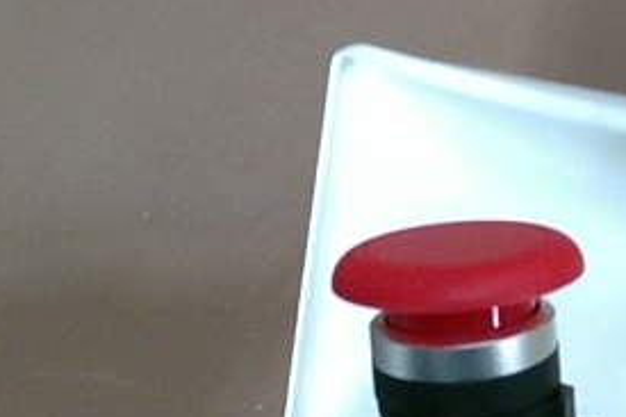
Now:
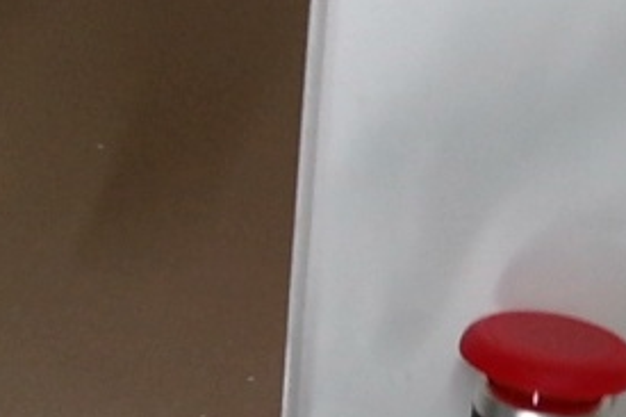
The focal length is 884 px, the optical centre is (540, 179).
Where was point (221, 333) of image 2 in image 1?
[235, 371]
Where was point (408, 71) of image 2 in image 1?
hidden
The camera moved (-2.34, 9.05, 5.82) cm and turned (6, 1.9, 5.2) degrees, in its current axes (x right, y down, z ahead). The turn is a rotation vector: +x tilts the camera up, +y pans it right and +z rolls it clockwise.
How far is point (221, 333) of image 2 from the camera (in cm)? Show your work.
Same point in image 1: (235, 371)
Lens distortion: small
With the camera's turn undone = (235, 371) rotated by (-6, -1.9, -5.2) degrees = (216, 503)
Shift in y = 503 − 333 = 170 px
Pixels from centre = 503 − 179 = 324 px
Depth = (focal length × move down − pixels from centre × move ahead) / shift = (884 × 9.05 − 324 × 5.82) / 170 = (8000.2 − 1885.68) / 170 = 6114.52 / 170 = 36.0 cm
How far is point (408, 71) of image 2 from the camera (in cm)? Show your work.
Same point in image 1: hidden, so can't triangulate
Estimated depth ≈ 19.9 cm
